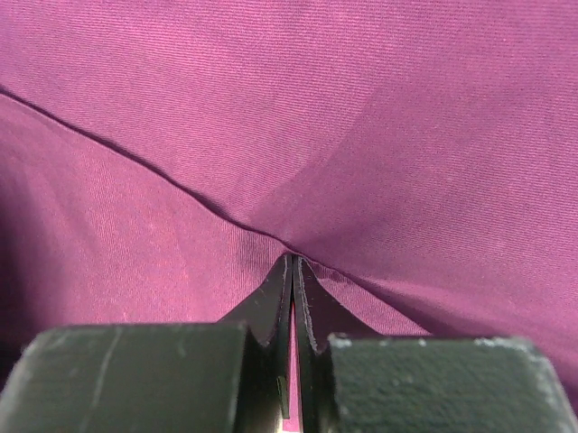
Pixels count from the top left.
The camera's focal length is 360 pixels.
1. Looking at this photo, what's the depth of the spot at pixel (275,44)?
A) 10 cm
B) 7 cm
A
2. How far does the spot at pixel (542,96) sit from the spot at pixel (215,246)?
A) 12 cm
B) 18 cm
A
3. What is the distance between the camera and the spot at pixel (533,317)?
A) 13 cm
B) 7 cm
A
